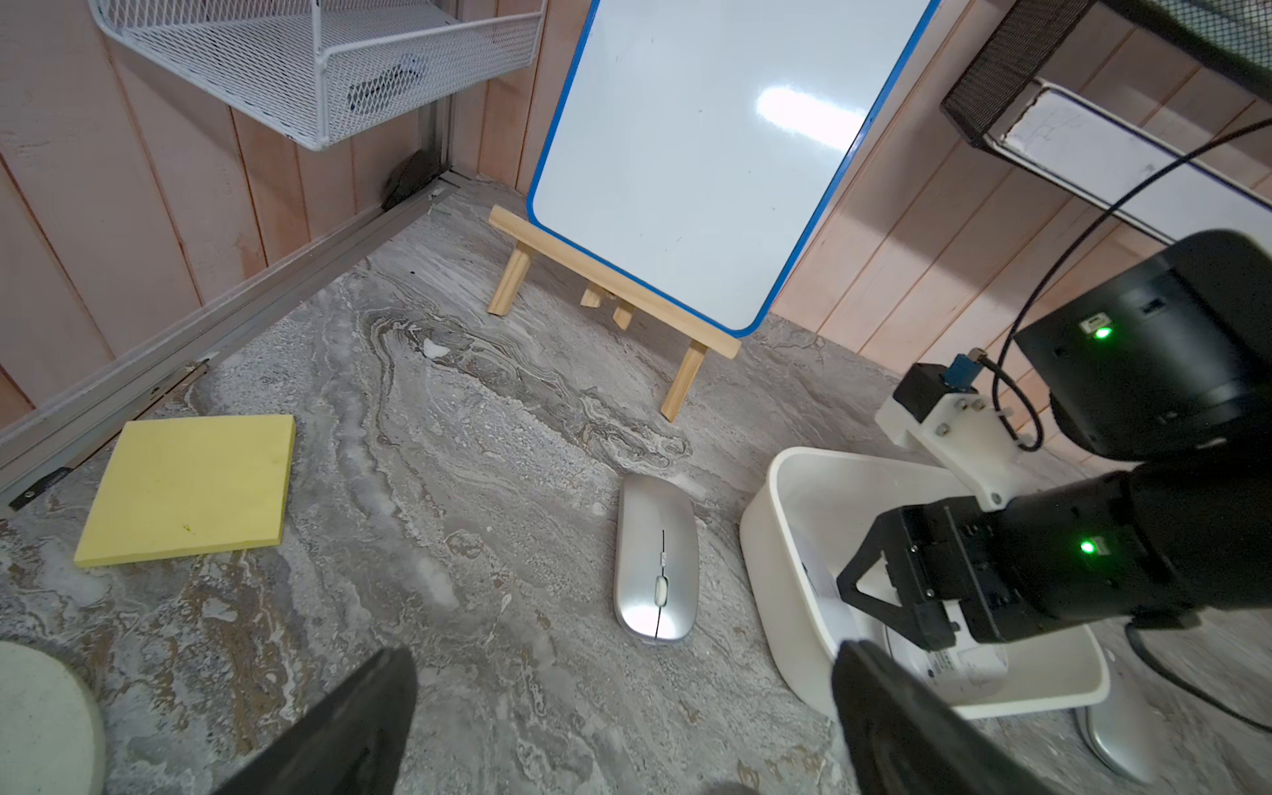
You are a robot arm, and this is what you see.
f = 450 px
Operator: How far into the scene is the silver-grey mouse at column 656, row 558, counting from the camera? Use cm. No need to be exact. Answer in a sentence.
Robot: Along the camera's viewing axis, the silver-grey mouse at column 656, row 558 is 28 centimeters out.
Operator: teleop here, will the silver-grey mouse at column 656, row 558 fit between the pads at 10 centimeters open? Answer yes or no.
Robot: Yes.
Operator: How long do you think the silver-grey mouse at column 656, row 558 is? Use cm. No need to be exact. Answer in a sentence.
Robot: From one end to the other, the silver-grey mouse at column 656, row 558 is roughly 10 centimeters.
